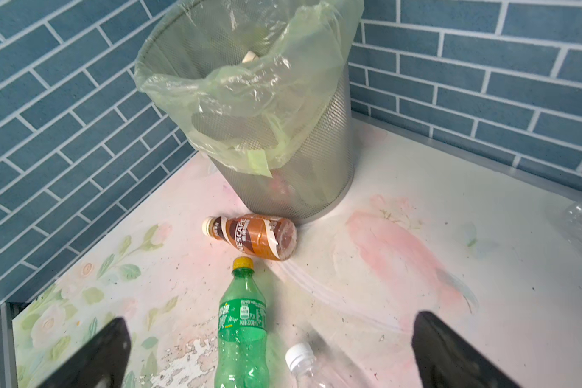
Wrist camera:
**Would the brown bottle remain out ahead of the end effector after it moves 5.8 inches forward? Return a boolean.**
True

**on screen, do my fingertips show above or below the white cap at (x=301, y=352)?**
Above.

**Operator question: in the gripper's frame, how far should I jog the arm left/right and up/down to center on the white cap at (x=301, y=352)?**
Right: 1.6 inches, down: 9.5 inches.

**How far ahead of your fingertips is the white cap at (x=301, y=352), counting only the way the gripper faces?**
5.6 inches.

